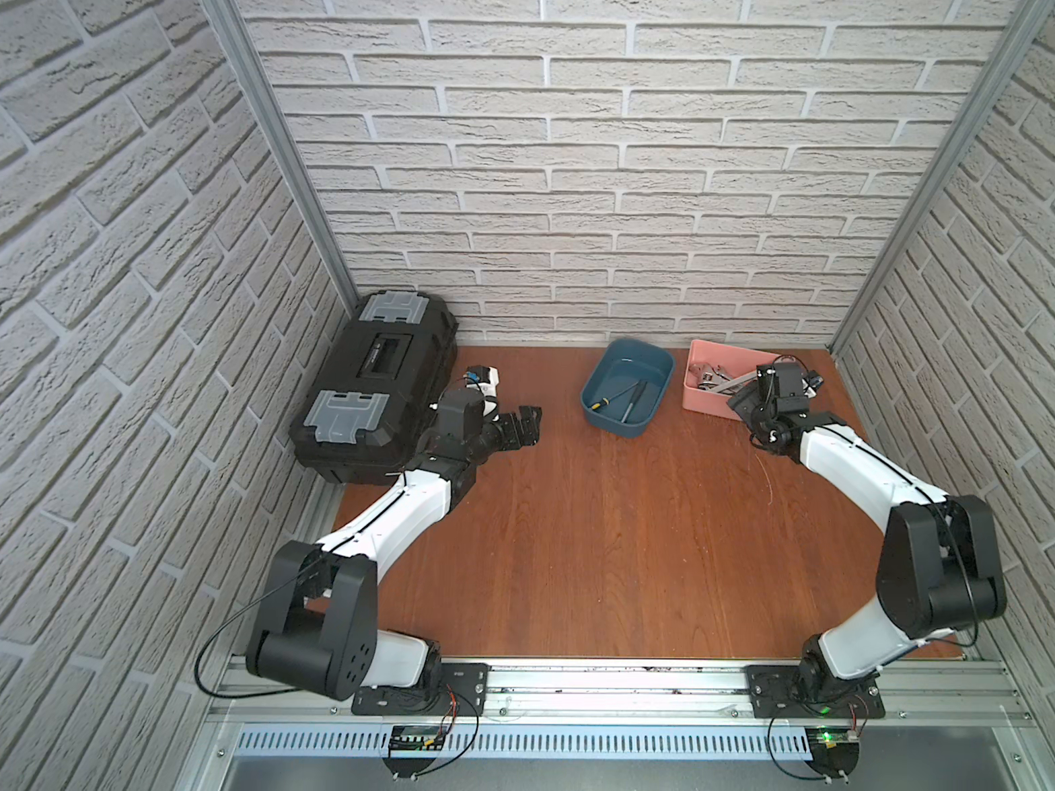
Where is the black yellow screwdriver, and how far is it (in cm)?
(601, 401), 110.5 cm
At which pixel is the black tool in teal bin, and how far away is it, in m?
(634, 386), 1.143 m
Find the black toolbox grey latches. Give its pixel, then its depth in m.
(365, 416), 0.866 m
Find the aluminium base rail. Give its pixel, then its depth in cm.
(587, 698), 76.5 cm
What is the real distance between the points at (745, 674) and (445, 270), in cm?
97.9
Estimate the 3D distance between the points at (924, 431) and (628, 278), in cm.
68.1
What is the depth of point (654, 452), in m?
1.04
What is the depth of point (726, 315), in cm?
120.3
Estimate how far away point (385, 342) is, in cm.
99.1
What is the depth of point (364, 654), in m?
0.45
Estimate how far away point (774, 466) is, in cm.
101.8
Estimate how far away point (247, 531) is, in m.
0.81
